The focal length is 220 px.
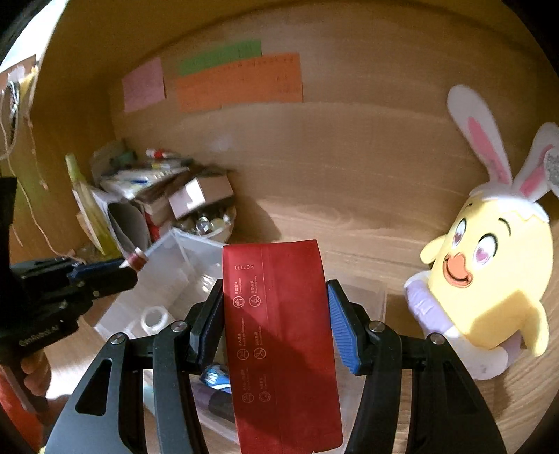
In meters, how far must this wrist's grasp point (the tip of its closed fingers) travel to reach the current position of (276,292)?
0.02

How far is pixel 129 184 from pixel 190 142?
12.4cm

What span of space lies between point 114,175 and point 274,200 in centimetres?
29.6

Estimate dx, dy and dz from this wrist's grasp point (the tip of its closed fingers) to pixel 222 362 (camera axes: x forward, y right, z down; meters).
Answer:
(0.062, -0.057, 0.100)

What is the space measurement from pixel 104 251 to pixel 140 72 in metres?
0.35

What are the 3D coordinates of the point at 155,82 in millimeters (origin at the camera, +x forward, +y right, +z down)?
(271, -214, -265)

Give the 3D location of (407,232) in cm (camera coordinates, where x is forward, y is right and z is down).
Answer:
(25.6, 18.0, 0.1)

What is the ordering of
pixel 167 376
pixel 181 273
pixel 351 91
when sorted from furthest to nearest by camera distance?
1. pixel 181 273
2. pixel 351 91
3. pixel 167 376

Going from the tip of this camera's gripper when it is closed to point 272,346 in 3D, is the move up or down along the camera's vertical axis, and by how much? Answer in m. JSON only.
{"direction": "down", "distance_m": 0.019}

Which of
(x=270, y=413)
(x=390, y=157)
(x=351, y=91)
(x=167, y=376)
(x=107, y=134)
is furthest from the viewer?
(x=107, y=134)

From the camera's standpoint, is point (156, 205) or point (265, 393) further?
point (156, 205)

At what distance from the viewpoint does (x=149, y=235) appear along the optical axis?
0.32m

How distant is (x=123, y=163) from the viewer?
370mm

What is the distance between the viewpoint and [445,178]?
194mm

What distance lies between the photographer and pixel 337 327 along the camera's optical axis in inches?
3.59

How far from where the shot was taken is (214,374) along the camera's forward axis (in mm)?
172

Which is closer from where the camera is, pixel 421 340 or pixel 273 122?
pixel 421 340

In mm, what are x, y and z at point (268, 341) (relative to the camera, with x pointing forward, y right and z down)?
(95, -3, 53)

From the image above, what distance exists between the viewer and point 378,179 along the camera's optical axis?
238 millimetres

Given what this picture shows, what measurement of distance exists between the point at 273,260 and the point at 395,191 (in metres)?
0.20

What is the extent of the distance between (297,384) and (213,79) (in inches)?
13.49

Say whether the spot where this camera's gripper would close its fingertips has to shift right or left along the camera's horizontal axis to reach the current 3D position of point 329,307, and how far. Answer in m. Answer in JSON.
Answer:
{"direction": "right", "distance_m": 0.027}

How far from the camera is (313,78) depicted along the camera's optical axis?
19.8cm

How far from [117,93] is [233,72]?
0.33 m

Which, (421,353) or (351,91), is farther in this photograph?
(351,91)

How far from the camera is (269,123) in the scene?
0.835ft

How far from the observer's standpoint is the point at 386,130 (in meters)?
0.20
